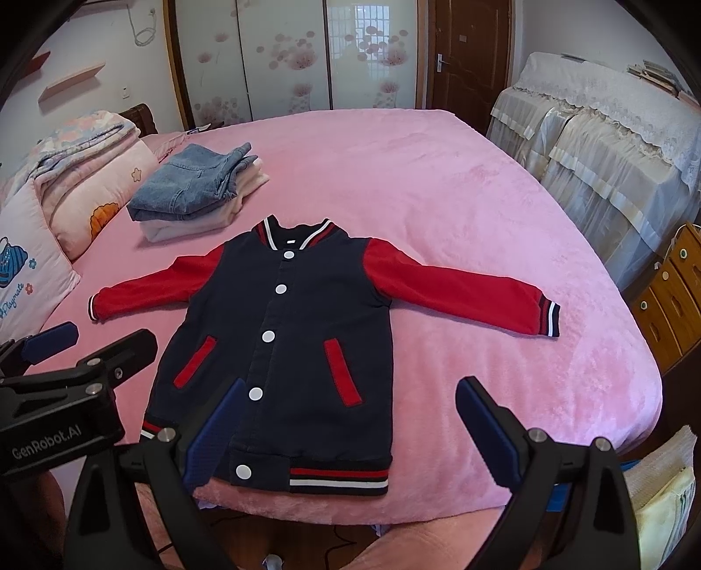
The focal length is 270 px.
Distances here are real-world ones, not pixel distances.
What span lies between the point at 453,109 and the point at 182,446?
10.439ft

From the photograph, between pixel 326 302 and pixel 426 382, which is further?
pixel 326 302

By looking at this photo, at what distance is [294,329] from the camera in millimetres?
334

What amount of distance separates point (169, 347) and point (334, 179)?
1.739ft

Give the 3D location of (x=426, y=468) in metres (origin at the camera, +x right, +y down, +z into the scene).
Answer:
(0.077, 0.171, 0.232)

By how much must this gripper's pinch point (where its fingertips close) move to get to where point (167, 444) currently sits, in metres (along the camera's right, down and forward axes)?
(-0.060, 0.008, -0.068)

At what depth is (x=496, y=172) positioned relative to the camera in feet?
2.093

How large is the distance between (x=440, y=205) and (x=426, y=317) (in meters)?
0.302

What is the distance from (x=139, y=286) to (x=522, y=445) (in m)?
0.573

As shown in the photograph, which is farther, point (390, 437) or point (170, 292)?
point (170, 292)

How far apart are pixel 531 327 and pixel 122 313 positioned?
684 millimetres

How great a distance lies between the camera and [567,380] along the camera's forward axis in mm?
263

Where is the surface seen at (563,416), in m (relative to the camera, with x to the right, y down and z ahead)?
(0.264, 0.142, 0.236)

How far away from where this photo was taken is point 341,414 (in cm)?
25.9

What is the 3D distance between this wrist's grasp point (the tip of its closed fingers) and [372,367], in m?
0.172

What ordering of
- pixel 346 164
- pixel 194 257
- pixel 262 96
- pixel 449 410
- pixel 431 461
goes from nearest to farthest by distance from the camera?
pixel 431 461 < pixel 449 410 < pixel 194 257 < pixel 346 164 < pixel 262 96

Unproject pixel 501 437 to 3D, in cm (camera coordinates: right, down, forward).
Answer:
(5.0, 4.5, 7.1)

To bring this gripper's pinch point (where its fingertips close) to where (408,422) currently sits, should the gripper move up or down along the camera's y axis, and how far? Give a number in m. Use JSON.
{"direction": "down", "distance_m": 0.091}

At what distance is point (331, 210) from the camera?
1.722ft

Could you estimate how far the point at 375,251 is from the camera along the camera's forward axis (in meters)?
0.416

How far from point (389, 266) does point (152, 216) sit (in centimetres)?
53.4

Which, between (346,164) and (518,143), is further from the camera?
(518,143)

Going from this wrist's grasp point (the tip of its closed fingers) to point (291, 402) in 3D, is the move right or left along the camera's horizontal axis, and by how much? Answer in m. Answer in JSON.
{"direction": "left", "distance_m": 0.067}

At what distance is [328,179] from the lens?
0.622 metres

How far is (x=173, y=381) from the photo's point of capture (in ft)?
0.927

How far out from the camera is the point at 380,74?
1.553 metres

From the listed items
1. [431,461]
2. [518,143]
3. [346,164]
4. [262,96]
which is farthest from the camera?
[262,96]
